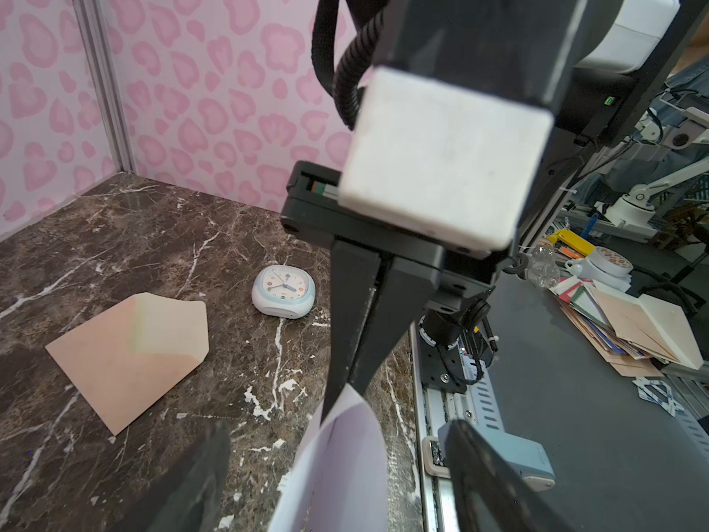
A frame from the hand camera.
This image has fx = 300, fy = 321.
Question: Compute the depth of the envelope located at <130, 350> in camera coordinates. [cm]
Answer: roughly 37.5 centimeters

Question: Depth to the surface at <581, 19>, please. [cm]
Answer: roughly 4.5 centimeters

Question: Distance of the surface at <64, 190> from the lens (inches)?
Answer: roughly 22.9 inches

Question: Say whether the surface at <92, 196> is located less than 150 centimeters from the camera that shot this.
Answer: yes

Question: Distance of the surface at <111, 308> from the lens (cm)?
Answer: roughly 41.3 centimeters

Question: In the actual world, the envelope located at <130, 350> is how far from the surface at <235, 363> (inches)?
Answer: roughly 5.3 inches

